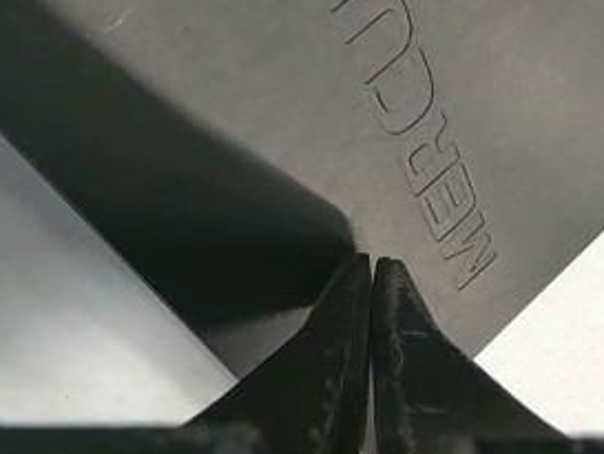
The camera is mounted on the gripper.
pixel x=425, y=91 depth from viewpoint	6 inches
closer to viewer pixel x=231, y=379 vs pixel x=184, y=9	pixel x=184, y=9
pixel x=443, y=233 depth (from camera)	7 inches
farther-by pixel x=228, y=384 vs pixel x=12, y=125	3 inches
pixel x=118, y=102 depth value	4 inches
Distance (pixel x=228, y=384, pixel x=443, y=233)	2 inches
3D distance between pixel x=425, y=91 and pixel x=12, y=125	3 inches
